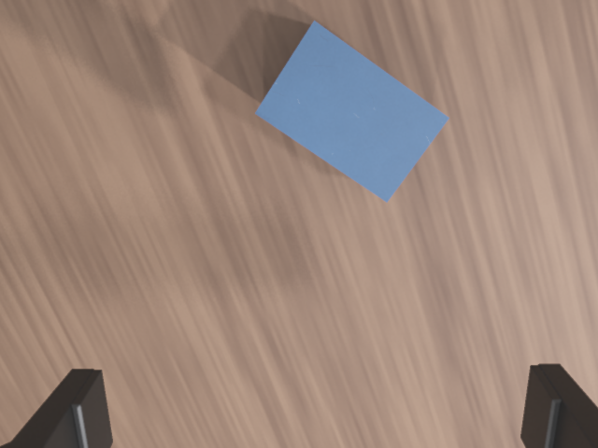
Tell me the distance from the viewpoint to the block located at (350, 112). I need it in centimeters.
It's roughly 17.7 centimeters from the lens.
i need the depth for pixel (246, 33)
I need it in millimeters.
It's roughly 201 millimeters from the lens.
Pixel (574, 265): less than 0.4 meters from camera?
yes
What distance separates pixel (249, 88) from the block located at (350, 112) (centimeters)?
Just about 4.7 centimeters.
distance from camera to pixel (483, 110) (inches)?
Roughly 8.1 inches from the viewpoint.
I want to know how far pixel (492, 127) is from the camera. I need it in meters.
That's 0.207 meters.
